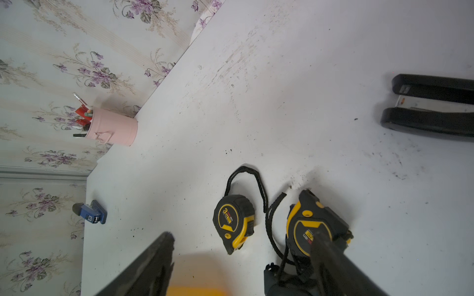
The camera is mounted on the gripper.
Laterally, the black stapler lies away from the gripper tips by 7 inches right.
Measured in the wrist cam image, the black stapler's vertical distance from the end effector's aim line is 2 inches up.
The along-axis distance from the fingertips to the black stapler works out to 3 inches.
